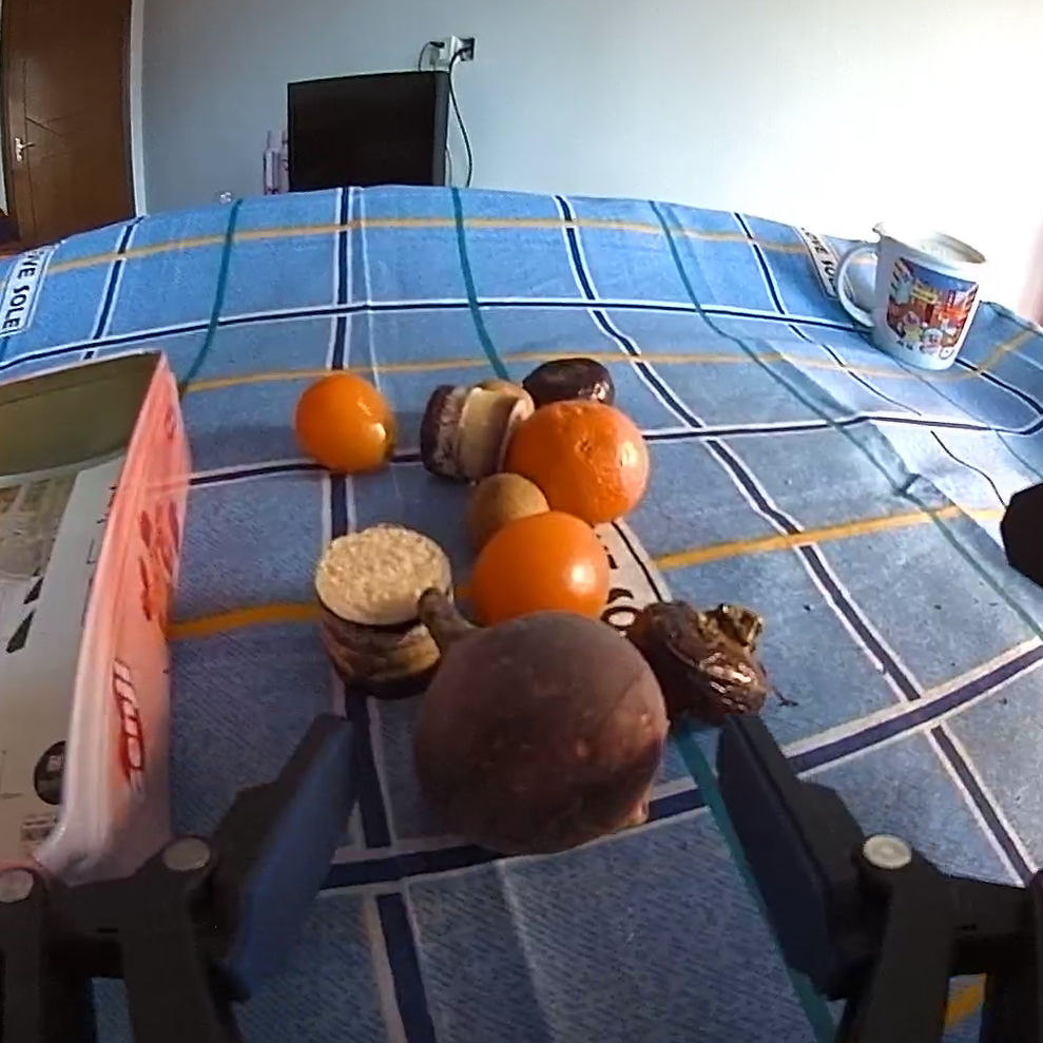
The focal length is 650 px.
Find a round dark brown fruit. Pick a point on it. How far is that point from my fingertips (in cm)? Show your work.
Where the fingertips would meet: pixel (537, 726), depth ≈ 13.1 cm
Round dark brown fruit: pixel (542, 725), depth ≈ 10.4 cm
Ahead = object depth − fingertip depth = 10.4 − 13.1 = -2.7 cm
Right of the fingertips ≈ 0.1 cm
Down from the fingertips ≈ -0.7 cm
Total distance = √(ahead² + right² + down²) = √((-2.7)² + 0.1² + (-0.7)²) = 2.8 cm
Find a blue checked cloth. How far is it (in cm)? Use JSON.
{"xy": [577, 1029], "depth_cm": 9.7}
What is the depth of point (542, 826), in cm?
10.6
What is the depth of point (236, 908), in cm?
6.4
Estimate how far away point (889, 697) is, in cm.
16.9
